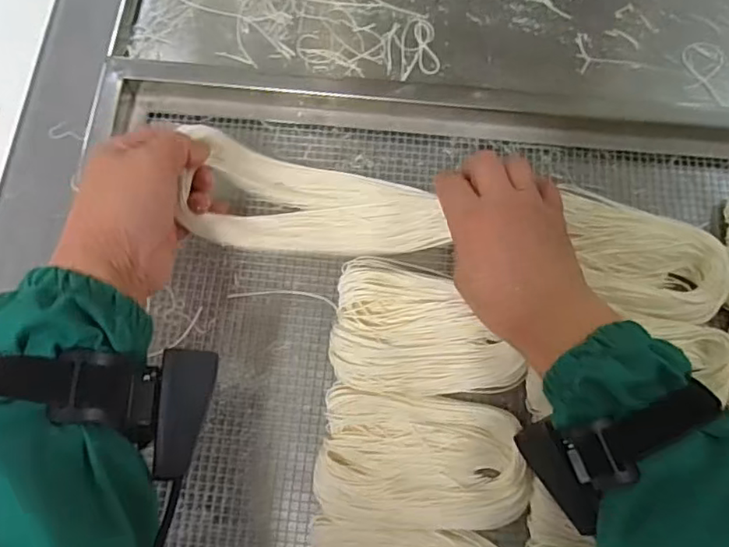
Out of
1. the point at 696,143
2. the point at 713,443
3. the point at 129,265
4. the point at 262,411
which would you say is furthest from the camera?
the point at 696,143

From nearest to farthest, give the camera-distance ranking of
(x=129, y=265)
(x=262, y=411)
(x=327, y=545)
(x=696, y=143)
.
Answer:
(x=129, y=265) → (x=327, y=545) → (x=262, y=411) → (x=696, y=143)

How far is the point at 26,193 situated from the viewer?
0.456 metres

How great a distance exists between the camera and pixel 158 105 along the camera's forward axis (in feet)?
1.592

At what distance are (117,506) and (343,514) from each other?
0.522 feet

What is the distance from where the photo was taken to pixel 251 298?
44.5 cm

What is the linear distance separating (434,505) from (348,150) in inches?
10.83

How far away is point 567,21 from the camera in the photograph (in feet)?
1.677

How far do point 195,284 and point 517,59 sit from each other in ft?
1.058

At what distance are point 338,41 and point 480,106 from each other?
139mm

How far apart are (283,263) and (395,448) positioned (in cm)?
16.0

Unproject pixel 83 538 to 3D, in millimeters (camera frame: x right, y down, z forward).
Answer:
(-120, 113, 253)

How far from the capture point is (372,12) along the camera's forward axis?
1.690ft

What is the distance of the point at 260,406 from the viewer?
42.5 cm

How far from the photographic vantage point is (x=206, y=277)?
1.473 feet

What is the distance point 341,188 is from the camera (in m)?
0.453

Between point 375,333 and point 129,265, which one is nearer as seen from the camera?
point 129,265

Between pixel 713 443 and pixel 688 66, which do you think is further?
pixel 688 66

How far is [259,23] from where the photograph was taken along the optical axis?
0.515m

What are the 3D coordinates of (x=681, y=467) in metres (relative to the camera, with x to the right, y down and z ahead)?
(0.154, 0.094, 0.287)

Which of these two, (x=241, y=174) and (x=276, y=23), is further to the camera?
(x=276, y=23)

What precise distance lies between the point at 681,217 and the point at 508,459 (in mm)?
227

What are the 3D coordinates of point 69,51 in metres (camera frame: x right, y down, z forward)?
(-0.244, -0.184, 0.490)
